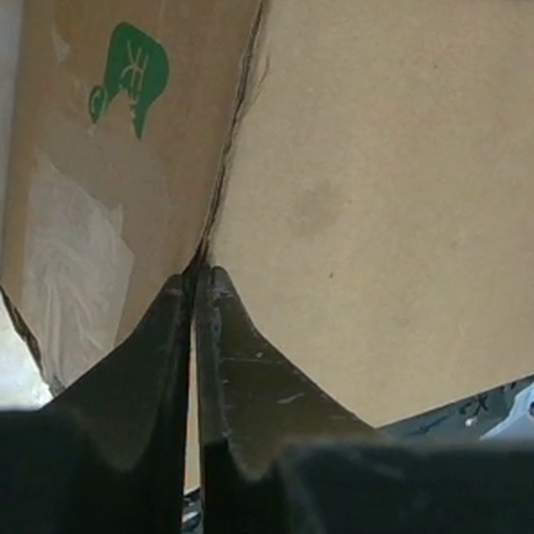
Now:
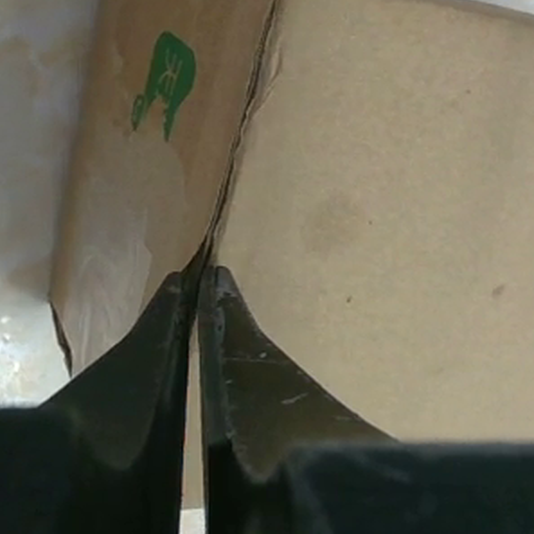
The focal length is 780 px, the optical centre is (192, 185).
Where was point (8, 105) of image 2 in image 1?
out of view
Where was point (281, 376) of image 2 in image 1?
on the gripper
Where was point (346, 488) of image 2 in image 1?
on the gripper
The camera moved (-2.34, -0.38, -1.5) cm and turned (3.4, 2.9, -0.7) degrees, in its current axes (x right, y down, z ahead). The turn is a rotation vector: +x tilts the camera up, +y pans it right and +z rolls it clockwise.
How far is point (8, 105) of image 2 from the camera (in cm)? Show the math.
Match in image 1: out of view, so can't triangulate
Depth by eye ≈ 20.8 cm
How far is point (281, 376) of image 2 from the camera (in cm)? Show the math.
Match in image 1: it moves with the camera, so can't triangulate
Depth by eye ≈ 9.3 cm
